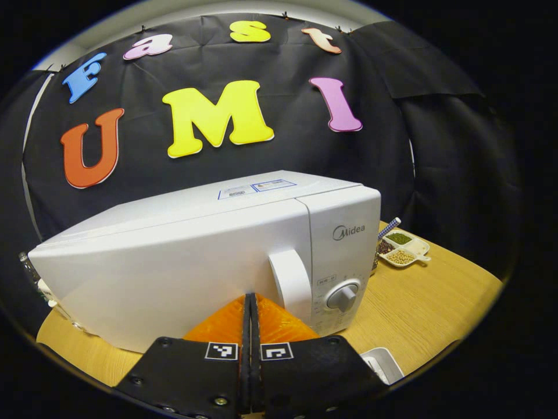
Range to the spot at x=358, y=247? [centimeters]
Along the camera's viewing axis, the spot at x=358, y=247 is 14.3 centimeters out.
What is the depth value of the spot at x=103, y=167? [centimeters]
The camera sees the spot at x=103, y=167 at a depth of 37.7 centimeters.
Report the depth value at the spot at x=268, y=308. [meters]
In this image, the depth of the spot at x=268, y=308 is roughly 0.109 meters.
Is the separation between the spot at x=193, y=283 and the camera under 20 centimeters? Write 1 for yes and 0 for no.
1
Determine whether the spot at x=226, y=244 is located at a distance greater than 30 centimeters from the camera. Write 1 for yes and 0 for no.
0
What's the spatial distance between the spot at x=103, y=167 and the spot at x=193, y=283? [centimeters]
The distance of the spot at x=103, y=167 from the spot at x=193, y=283 is about 59.9 centimeters.
